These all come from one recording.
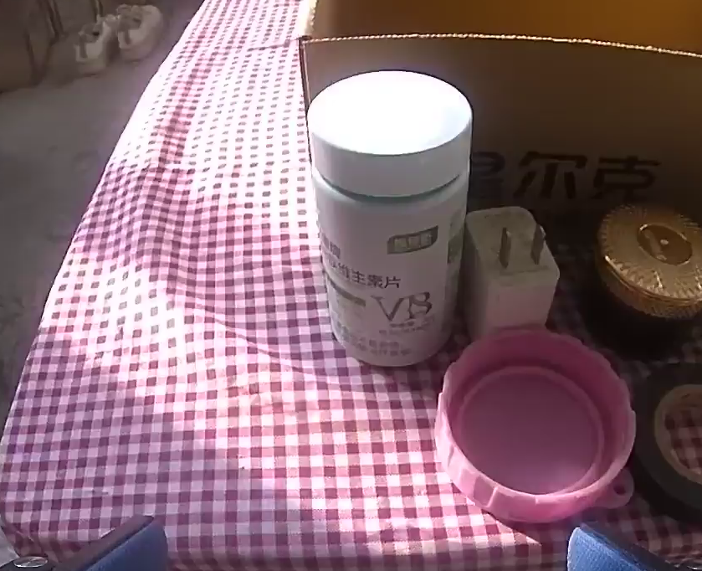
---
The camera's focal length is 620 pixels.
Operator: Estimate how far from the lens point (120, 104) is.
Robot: 127.2 cm from the camera.
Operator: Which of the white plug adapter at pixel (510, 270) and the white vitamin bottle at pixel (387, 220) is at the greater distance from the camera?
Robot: That would be the white plug adapter.
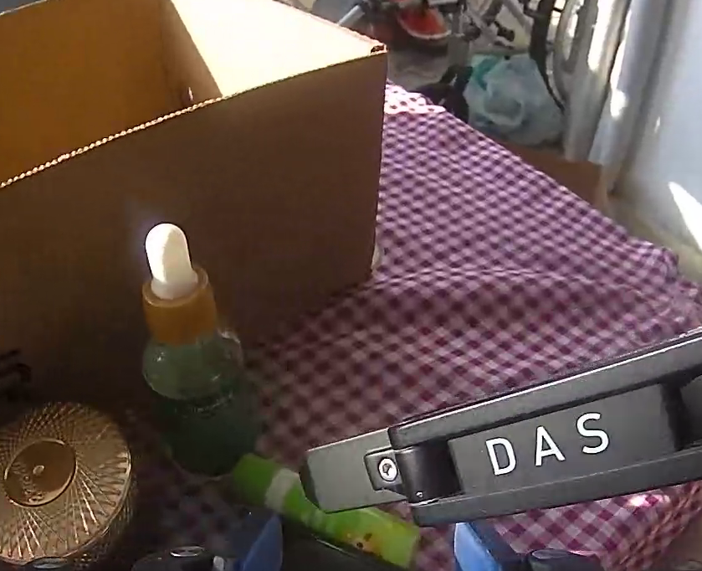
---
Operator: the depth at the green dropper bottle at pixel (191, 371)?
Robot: I'd say 17.0 cm.
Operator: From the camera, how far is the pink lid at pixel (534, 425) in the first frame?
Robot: That's 21.5 cm.
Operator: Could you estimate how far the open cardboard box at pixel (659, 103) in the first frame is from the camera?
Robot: Around 21.8 cm.
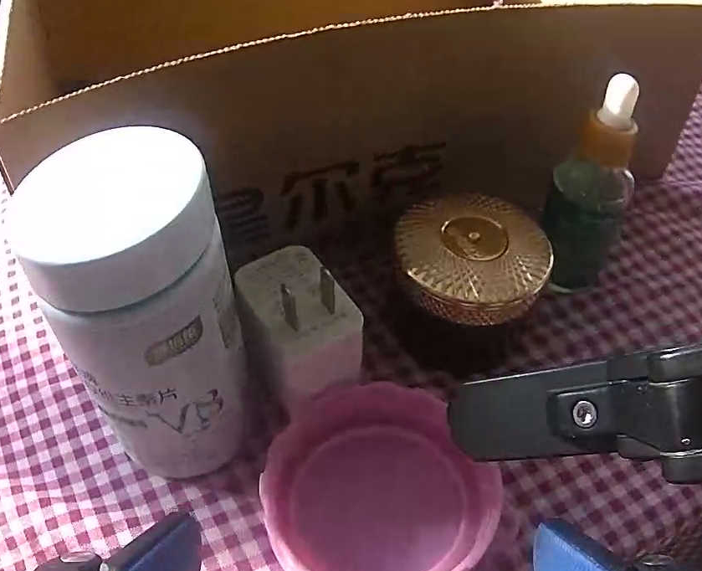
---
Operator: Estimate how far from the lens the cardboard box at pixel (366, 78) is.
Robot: Its depth is about 19.1 cm.
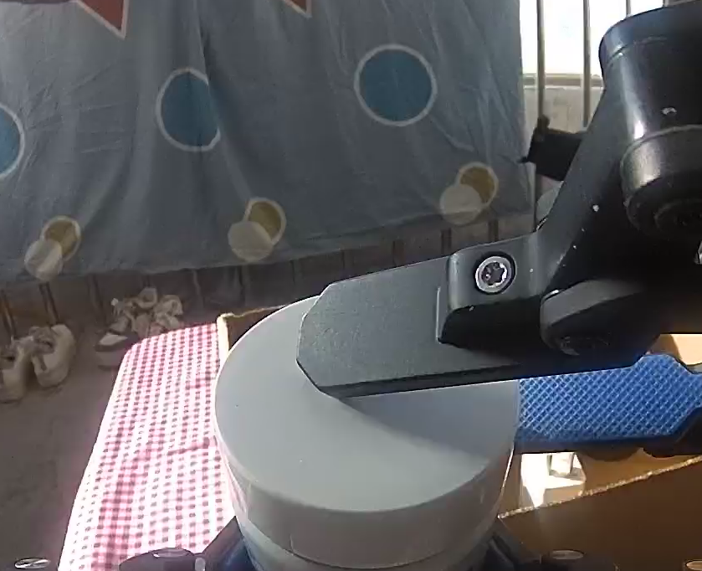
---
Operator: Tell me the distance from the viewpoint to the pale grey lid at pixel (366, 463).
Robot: About 8.3 cm from the camera.
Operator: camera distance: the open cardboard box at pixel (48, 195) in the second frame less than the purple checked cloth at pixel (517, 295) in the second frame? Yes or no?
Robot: yes
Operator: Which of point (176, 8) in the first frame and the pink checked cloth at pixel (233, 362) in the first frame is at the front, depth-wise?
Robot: I'd say the pink checked cloth at pixel (233, 362) in the first frame.
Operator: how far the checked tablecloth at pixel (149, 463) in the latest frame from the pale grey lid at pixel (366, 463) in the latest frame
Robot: 36.9 cm
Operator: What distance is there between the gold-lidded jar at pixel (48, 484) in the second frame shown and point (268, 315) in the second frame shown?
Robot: About 11.4 cm apart.
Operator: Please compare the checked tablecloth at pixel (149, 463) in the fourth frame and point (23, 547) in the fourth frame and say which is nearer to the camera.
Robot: The checked tablecloth at pixel (149, 463) in the fourth frame, by the look of it.
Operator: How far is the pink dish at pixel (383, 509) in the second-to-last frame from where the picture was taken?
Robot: The pink dish at pixel (383, 509) in the second-to-last frame sits about 18.0 cm away.
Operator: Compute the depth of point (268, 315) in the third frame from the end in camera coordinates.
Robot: The depth is 24.5 cm.
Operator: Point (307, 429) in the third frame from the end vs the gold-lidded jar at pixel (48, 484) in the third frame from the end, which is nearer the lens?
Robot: The gold-lidded jar at pixel (48, 484) in the third frame from the end is the nearer one.
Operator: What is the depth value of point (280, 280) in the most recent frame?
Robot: Looks like 169.4 cm.
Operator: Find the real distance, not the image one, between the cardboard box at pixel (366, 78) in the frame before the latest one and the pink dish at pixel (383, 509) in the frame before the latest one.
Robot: Looks like 13.3 cm.
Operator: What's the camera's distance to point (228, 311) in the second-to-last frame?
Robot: Looks like 16.1 cm.
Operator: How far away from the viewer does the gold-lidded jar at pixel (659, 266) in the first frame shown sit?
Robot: 21.5 cm or so.
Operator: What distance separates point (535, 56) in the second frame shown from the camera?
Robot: Looks like 119.7 cm.
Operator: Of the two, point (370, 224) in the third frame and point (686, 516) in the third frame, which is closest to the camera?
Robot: Point (686, 516) in the third frame is nearer.
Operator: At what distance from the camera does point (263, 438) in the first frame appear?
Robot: 22.4 cm, roughly.
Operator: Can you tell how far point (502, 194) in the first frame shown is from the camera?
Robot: Depth: 26.0 cm.
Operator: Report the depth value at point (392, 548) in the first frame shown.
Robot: It's 19.2 cm away.
